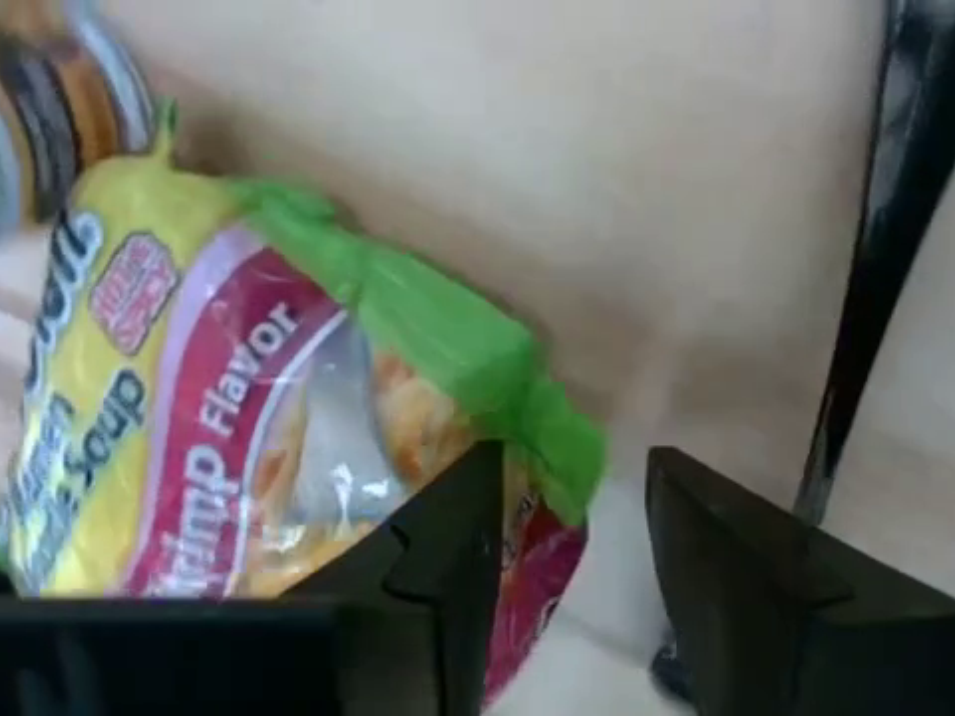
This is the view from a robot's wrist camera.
Measured along the approach axis, the fingertips are short of the small can at <0, 100> by 0.8 cm.
In the photo, the small can at <0, 100> is found to the left of the gripper.
Seen from the wrist camera, the small can at <0, 100> sits off the gripper axis vertically, at 5.9 cm up.
